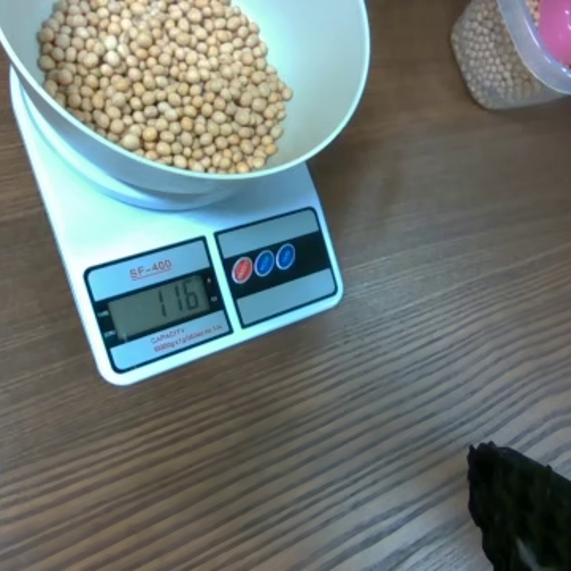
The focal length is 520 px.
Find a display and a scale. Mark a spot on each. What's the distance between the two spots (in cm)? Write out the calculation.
Display: at (159, 306), depth ≈ 26.9 cm
Scale: at (202, 270), depth ≈ 27.9 cm
Offset across the image ≈ 2.9 cm
Depth offset = 27.9 − 26.9 = 1.0 cm
Distance = √(offset across the image² + depth offset²) = √(2.9² + 1.0²) = 3.1 cm
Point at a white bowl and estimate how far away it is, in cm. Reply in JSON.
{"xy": [314, 30], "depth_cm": 26.5}
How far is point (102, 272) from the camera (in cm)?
25.8
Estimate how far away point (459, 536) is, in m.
0.33
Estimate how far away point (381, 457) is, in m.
0.32
